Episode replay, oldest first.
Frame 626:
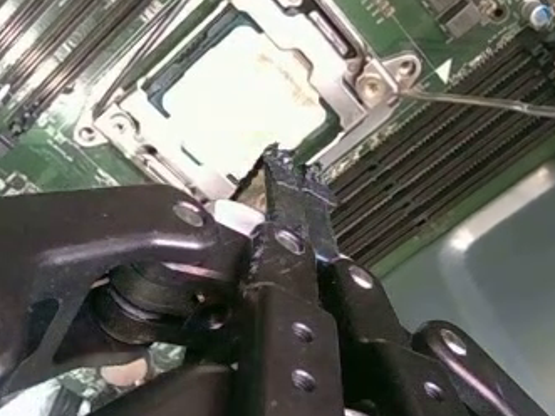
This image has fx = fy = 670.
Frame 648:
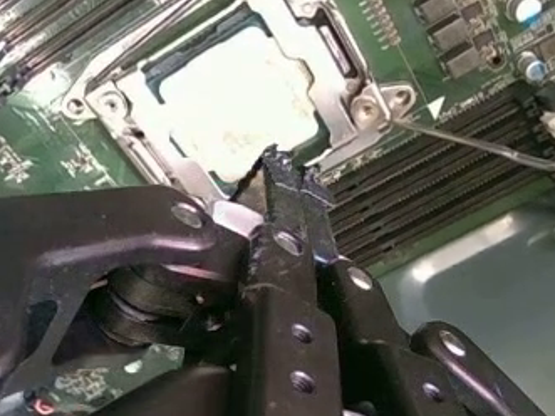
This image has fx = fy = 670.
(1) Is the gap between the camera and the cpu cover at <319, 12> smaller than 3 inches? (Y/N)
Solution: N
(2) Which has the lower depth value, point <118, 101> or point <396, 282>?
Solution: point <118, 101>
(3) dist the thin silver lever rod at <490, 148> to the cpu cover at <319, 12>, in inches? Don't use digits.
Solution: three inches
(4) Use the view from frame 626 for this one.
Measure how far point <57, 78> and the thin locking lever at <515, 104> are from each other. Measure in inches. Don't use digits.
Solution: six inches
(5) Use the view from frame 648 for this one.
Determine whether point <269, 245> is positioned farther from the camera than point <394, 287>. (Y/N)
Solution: N
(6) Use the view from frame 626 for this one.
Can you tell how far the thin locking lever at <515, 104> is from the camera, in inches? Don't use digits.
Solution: nine inches
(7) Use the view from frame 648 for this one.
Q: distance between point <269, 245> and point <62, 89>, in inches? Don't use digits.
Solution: five inches
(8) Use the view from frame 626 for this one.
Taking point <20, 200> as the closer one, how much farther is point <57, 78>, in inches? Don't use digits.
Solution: five inches
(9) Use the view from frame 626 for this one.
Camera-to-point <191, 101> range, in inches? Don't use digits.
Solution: eight inches
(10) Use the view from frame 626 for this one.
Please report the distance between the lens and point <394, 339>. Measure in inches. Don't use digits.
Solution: four inches
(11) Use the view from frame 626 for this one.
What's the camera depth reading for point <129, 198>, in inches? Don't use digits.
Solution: four inches
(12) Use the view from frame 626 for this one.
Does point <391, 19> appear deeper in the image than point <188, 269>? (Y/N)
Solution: Y
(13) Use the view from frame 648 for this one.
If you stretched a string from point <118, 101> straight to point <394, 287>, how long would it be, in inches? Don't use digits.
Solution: five inches
